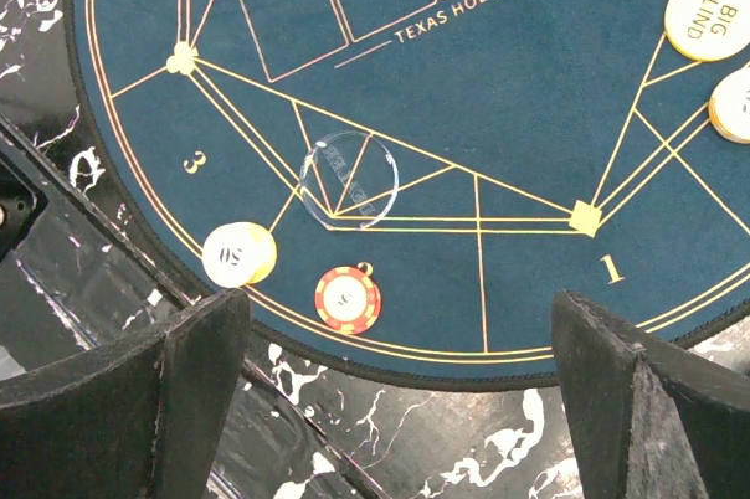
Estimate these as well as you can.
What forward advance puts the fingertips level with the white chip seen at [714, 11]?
208 millimeters or so.

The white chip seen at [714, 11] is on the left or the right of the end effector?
Right, I think.

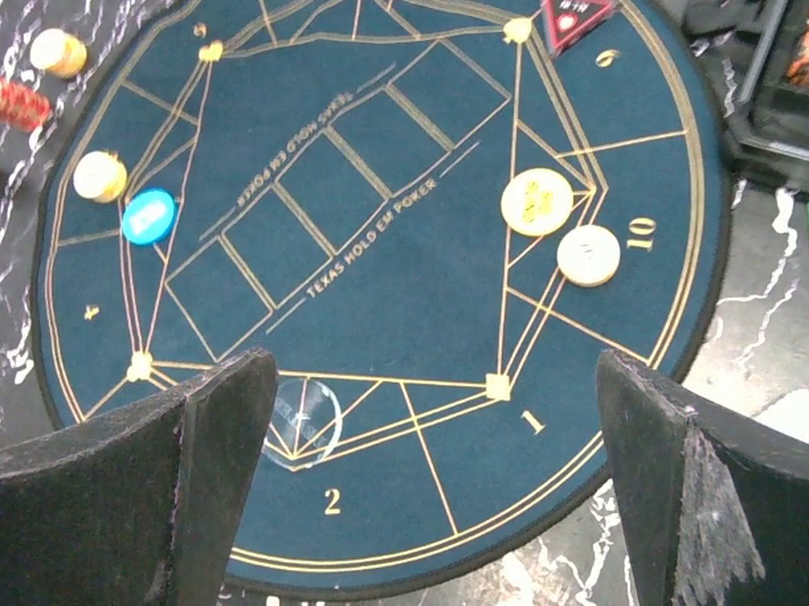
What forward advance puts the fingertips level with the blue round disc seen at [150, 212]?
289 millimeters or so.

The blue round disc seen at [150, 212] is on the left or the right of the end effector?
Left, I think.

